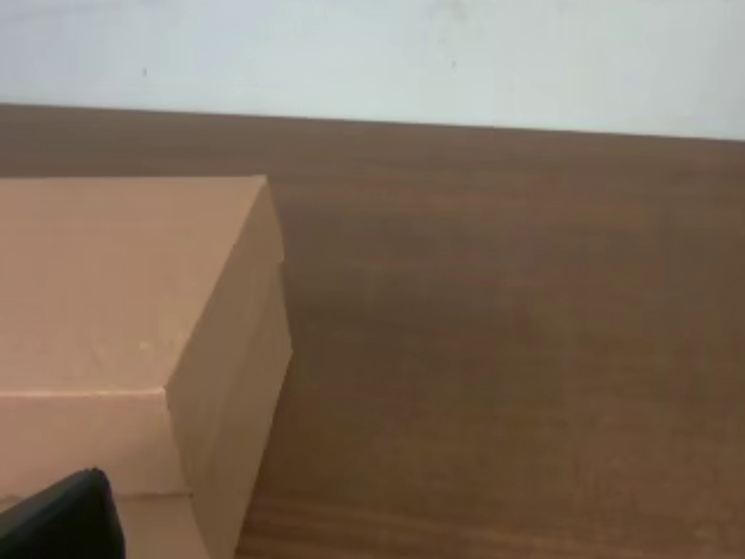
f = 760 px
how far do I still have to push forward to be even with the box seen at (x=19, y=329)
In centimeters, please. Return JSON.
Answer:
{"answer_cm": 12.8}
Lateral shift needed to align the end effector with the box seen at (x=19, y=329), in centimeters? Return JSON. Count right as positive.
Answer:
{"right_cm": -14.7}
